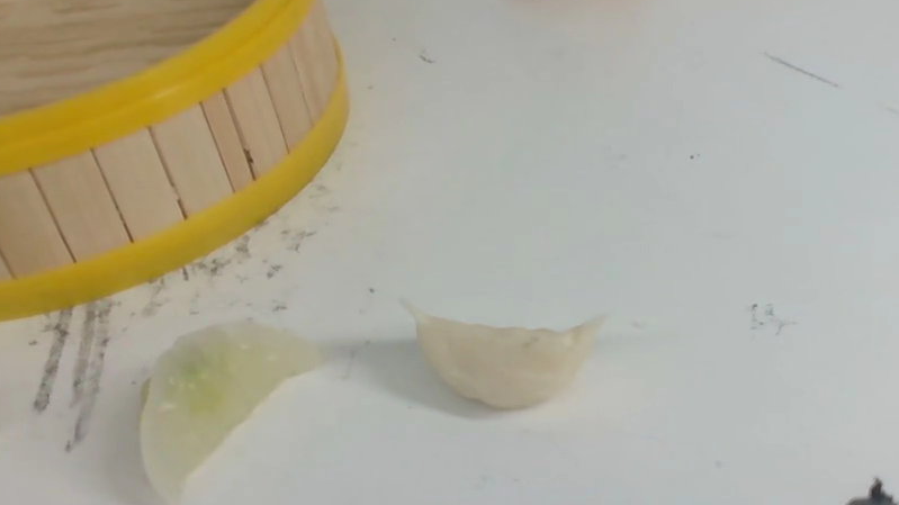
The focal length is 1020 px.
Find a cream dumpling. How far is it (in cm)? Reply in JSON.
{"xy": [502, 358], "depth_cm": 28.7}
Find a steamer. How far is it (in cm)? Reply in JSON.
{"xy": [129, 173], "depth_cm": 32.8}
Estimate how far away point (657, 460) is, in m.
0.279
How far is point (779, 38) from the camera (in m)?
0.447
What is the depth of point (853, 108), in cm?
40.2
